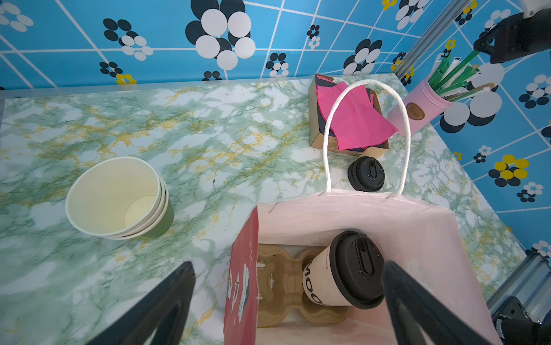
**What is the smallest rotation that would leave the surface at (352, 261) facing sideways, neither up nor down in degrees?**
76

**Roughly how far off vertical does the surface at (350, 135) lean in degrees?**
86

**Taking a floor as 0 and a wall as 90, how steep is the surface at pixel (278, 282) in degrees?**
70

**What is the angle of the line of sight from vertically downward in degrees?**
27

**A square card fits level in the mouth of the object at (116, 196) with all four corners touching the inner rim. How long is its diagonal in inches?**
3.1

